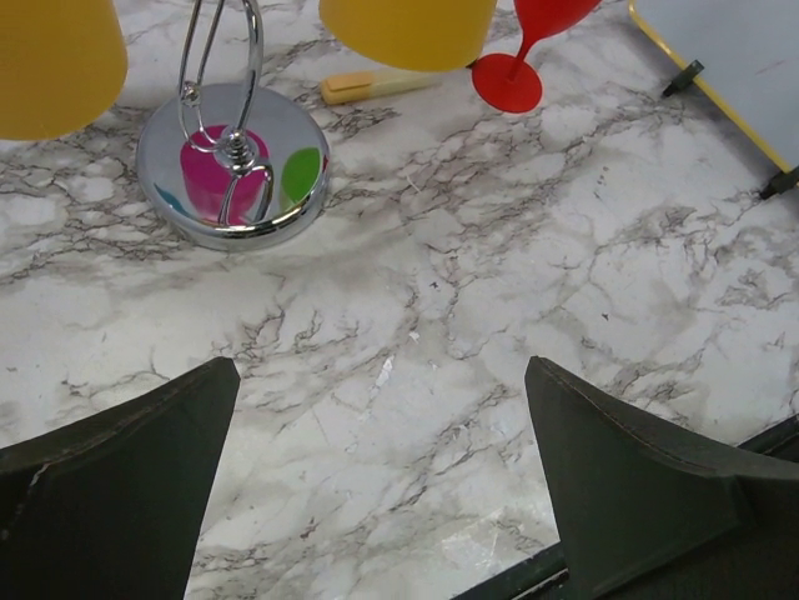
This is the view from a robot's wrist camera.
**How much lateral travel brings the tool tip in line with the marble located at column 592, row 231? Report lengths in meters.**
0.181 meters to the right

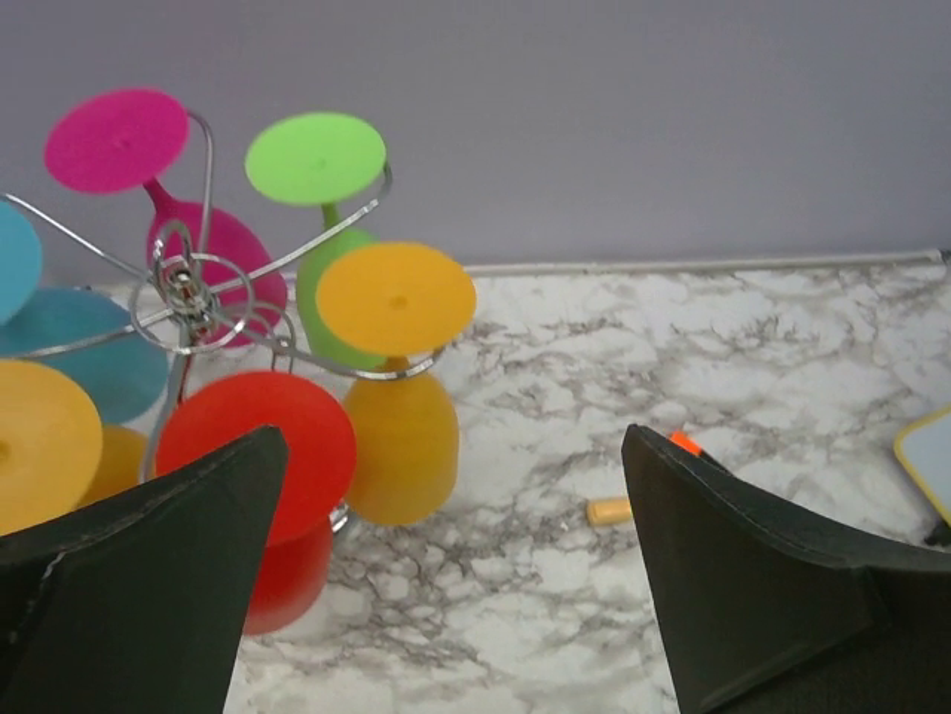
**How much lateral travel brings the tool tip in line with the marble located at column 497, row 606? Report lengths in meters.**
0.022 meters to the right

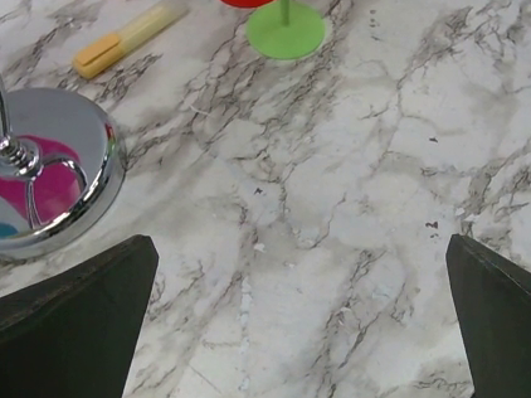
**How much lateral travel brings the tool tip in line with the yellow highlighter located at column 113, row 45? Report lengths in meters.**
0.179 meters to the left

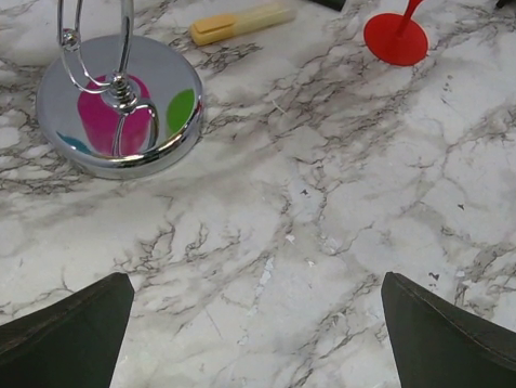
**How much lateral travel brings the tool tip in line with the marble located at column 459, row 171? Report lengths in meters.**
0.189 meters to the right

